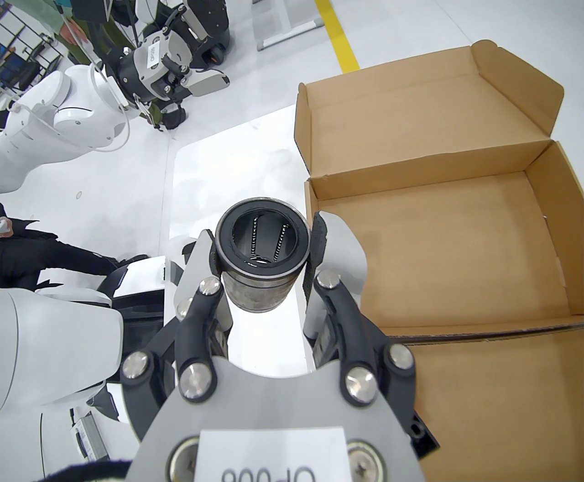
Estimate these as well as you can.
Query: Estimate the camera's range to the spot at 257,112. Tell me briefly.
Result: Looks like 131.1 cm.
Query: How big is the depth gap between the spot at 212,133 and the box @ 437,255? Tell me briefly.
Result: 110.6 cm more distance.
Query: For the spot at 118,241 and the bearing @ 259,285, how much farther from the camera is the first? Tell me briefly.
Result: Close to 125.8 cm.
